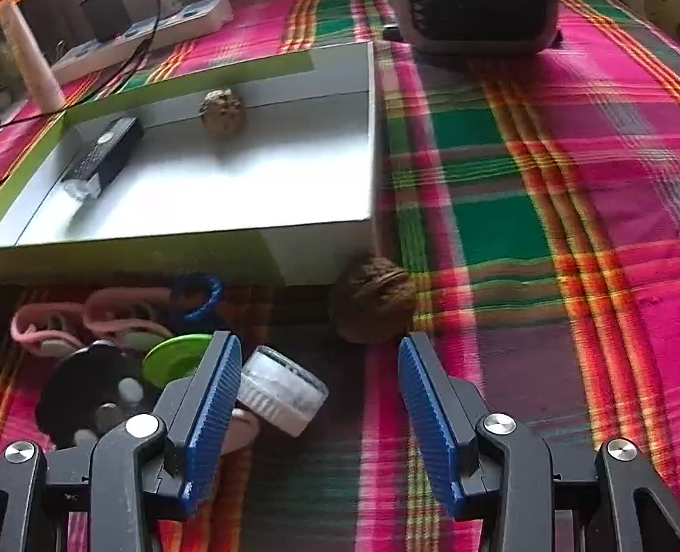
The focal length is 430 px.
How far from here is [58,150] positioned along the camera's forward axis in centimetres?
26.2

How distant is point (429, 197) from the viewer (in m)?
0.189

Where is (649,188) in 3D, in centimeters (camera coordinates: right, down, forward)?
(15.2, -3.8, 16.5)

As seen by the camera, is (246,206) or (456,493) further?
(246,206)

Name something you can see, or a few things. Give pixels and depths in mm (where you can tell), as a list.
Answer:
- white ribbed cap (281, 390): 125 mm
- black disc (90, 395): 128 mm
- blue ring (195, 296)
- green-topped spool (178, 355): 132 mm

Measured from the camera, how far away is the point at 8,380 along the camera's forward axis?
0.540 feet

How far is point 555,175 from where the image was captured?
18.2cm

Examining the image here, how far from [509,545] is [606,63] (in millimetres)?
316

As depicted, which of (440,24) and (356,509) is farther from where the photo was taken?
(440,24)

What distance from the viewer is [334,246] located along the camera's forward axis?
0.149 meters

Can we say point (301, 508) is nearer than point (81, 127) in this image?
Yes

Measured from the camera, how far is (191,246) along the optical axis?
15.4 cm

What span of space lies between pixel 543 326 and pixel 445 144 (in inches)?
4.36

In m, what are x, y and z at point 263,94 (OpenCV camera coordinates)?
(-0.048, -0.115, 0.252)

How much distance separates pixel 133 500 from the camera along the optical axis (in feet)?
0.192

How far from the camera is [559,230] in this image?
16.3 cm

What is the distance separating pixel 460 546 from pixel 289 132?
219mm

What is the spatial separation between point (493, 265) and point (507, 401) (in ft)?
0.182
